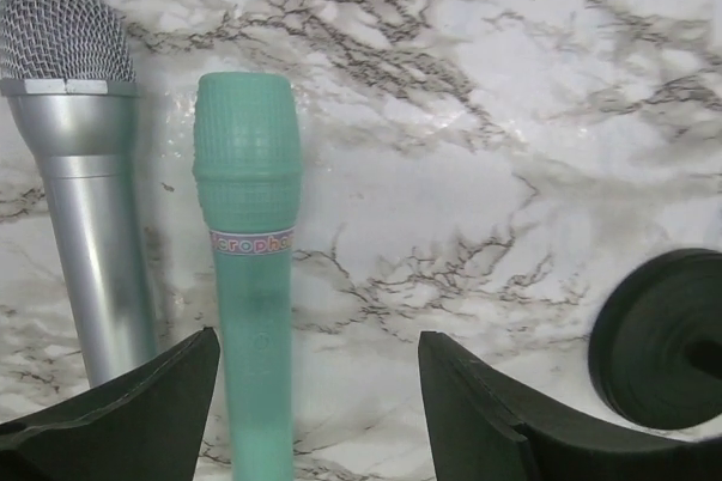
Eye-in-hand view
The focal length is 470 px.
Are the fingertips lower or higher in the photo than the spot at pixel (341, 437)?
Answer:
Higher.
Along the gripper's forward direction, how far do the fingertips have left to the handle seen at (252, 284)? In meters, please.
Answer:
0.046 m.
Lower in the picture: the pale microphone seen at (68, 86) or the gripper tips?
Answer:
The gripper tips.
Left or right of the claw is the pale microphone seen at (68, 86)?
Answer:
Left.
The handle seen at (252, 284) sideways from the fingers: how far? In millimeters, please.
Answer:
Left by 32 mm.
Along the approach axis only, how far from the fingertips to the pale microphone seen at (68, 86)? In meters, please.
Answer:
0.073 m.
